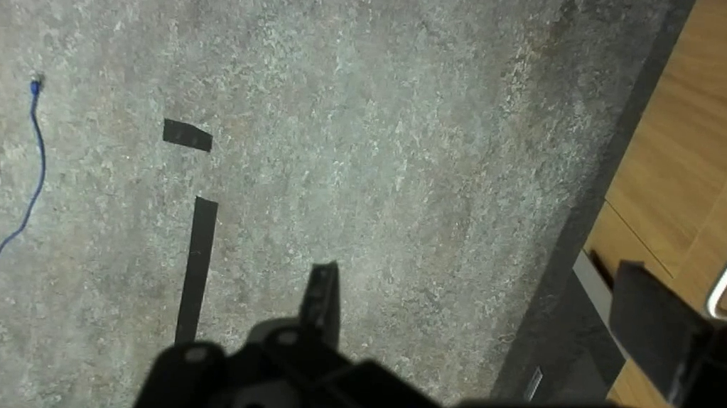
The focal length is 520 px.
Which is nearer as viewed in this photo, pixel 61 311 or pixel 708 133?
pixel 708 133

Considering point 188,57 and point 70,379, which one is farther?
point 70,379

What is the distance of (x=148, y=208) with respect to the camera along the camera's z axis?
115.5 cm

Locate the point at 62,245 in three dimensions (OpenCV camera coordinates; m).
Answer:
(-0.688, 0.095, 1.209)

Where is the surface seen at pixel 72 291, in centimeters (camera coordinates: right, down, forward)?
(-70.1, 21.1, 126.6)

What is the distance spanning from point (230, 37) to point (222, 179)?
29.2cm

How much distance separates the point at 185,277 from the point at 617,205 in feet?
3.077

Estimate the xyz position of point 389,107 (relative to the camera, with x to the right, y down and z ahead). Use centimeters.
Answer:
(5.2, -18.9, 102.7)

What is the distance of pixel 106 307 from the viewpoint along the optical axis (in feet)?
4.206

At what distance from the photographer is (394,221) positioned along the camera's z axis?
1.131m

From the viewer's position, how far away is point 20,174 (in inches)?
44.80

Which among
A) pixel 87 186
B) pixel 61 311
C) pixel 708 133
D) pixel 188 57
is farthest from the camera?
pixel 61 311

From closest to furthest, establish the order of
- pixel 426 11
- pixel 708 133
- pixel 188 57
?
1. pixel 708 133
2. pixel 426 11
3. pixel 188 57

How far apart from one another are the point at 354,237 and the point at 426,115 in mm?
314

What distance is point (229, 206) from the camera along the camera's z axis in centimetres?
114.0

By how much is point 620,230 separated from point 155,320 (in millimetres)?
1062

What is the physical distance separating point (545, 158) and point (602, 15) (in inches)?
10.97

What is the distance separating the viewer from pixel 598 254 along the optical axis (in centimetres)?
93.9

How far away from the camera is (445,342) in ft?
4.154

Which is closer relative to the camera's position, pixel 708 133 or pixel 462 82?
pixel 708 133

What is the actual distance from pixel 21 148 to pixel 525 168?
1.048 meters

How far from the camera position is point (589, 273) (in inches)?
36.94

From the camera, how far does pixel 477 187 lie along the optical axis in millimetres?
1087
